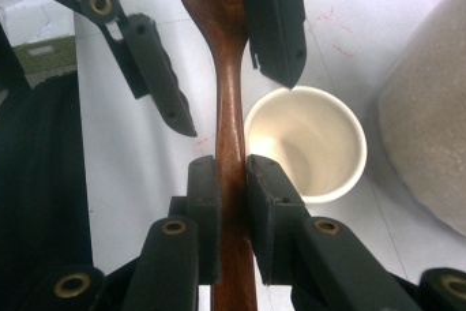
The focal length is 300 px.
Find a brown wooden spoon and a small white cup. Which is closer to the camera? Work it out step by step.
Brown wooden spoon: pixel (218, 15), depth ≈ 9.6 cm
Small white cup: pixel (303, 128), depth ≈ 18.3 cm
Depths: 9.6 < 18.3
Answer: brown wooden spoon
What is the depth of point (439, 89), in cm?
14.7
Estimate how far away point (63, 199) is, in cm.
26.9
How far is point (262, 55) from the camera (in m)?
0.095
